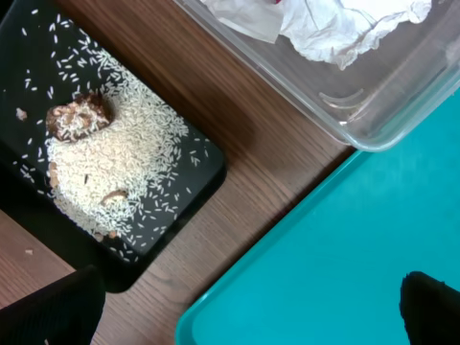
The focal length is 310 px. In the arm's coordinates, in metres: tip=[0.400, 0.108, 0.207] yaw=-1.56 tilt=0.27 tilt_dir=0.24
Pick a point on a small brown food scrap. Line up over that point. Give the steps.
Small brown food scrap: at (80, 114)
Spot straight below the gripper: (266, 165)
Offset right in the picture ≈ -0.170 m
Offset up in the picture ≈ 0.049 m
Picture right, in the arm's axes = (cos(yaw), sin(yaw)) = (cos(-1.56), sin(-1.56)) = (0.011, -1.000)
Picture up, in the arm's axes = (-sin(yaw), cos(yaw)) = (1.000, 0.011)
Move = offset right × picture right + offset up × picture up = -0.170 × (0.011, -1.000) + 0.049 × (1.000, 0.011) = (0.047, 0.171) m
Goal = tip + move = (0.400, 0.108) + (0.047, 0.171) = (0.447, 0.279) m
Distance to move = √(0.047² + 0.171²) = 0.177 m
Lined up to begin with (within 0.02 m)? 0.177 ≥ 0.02, so no
